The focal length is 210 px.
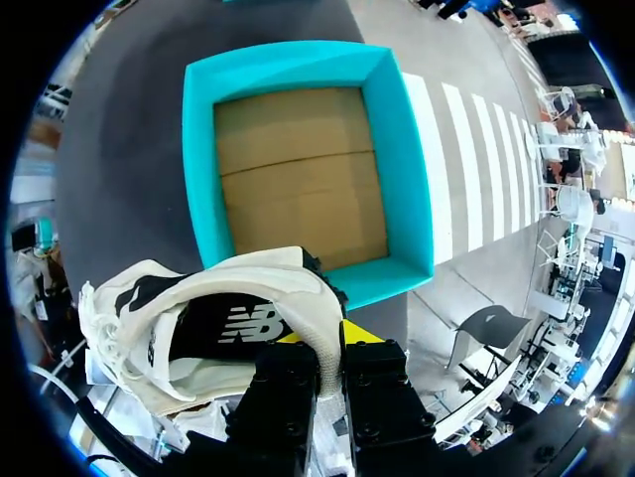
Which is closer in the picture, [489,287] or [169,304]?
[169,304]

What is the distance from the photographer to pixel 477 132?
1.344 meters

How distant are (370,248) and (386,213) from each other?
0.076m

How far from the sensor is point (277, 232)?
357 millimetres

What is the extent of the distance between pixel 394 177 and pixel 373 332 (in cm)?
34.3

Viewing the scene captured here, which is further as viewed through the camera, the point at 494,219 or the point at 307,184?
the point at 494,219

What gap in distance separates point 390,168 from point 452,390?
3129 millimetres

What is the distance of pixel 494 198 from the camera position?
1512 millimetres

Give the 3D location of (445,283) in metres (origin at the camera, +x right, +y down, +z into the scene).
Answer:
(0.936, 0.320, 1.508)

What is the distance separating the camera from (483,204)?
1.476 metres

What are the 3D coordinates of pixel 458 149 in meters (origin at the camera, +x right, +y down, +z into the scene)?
(1.013, -0.755, 1.315)

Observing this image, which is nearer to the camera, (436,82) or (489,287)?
(436,82)

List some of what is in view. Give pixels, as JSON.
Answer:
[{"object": "white shoe", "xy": [199, 318]}]

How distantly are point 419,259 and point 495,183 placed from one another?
1959mm

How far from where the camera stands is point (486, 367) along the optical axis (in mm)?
2156

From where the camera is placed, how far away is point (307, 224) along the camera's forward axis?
0.366 meters

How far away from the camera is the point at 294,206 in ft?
1.165

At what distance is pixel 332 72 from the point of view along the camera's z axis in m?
0.267
